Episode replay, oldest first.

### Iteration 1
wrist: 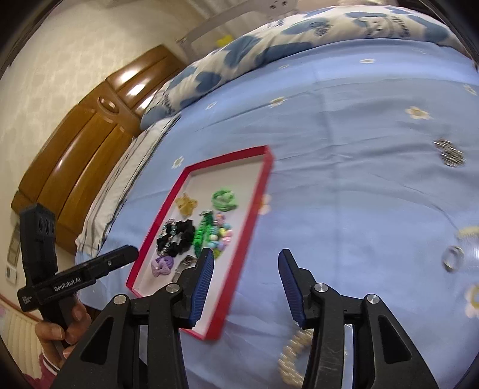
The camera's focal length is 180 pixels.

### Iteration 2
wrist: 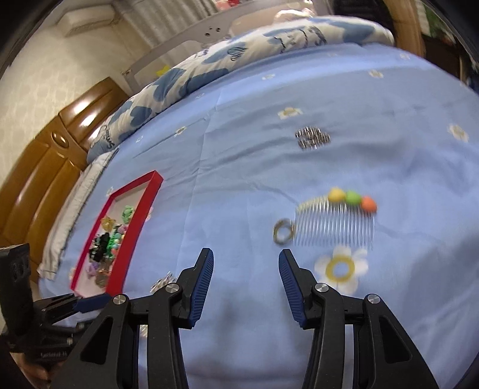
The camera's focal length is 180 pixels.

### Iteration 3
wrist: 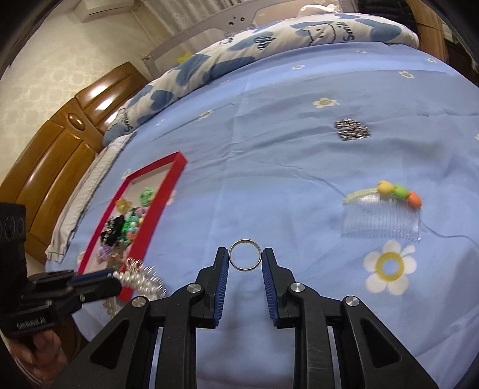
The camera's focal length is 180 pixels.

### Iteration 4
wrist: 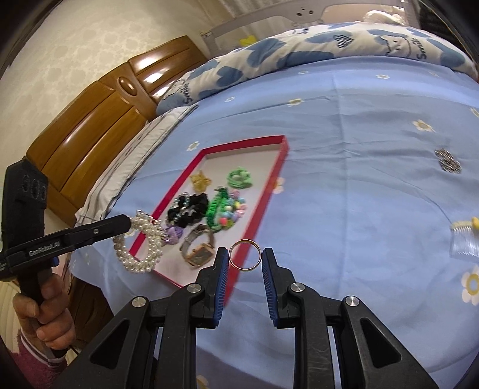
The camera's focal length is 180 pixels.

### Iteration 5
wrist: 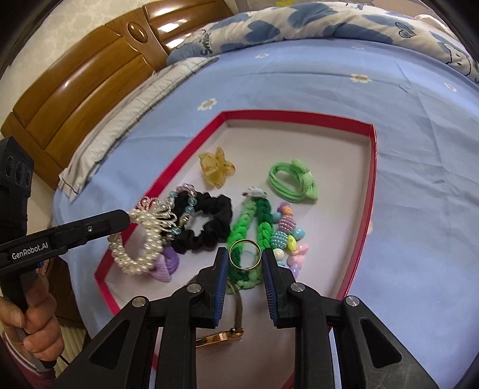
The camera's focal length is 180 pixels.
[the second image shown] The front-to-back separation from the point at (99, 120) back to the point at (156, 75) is 22 centimetres.
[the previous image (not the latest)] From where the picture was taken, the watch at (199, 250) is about 22 centimetres away.
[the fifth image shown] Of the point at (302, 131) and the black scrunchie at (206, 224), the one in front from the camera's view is the black scrunchie at (206, 224).
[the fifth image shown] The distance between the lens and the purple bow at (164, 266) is 15 centimetres.
